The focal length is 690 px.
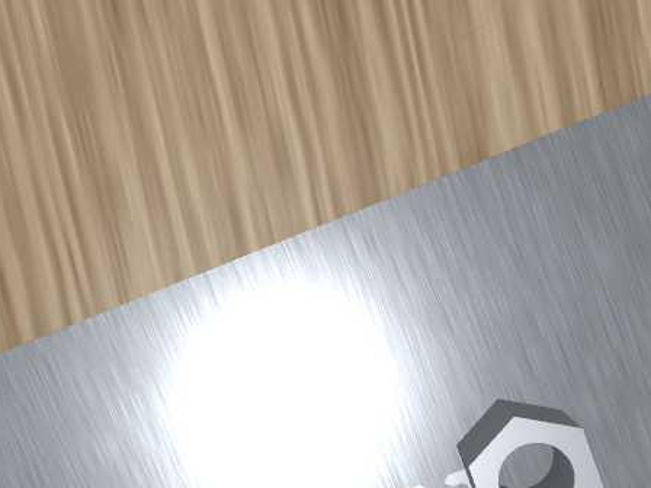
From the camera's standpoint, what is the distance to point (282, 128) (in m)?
0.201

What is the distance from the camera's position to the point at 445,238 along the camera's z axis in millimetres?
202

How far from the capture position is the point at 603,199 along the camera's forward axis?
20.2cm

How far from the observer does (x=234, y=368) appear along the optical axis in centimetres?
20.4

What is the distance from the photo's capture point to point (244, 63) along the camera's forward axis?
199 mm

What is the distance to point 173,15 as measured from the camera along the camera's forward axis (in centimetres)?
19.8

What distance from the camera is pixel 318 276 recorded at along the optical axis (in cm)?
20.2

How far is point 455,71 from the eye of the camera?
0.200 meters

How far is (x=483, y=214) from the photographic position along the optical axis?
0.661 feet

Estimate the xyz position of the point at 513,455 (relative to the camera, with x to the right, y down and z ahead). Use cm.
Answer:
(5.6, 6.3, 20.6)

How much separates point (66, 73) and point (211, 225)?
6.1cm

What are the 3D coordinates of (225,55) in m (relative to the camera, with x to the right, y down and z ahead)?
(-0.029, -0.054, 0.199)

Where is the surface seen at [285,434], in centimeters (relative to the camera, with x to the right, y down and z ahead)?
(-1.2, 5.7, 20.5)

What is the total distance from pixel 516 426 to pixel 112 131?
0.462 feet
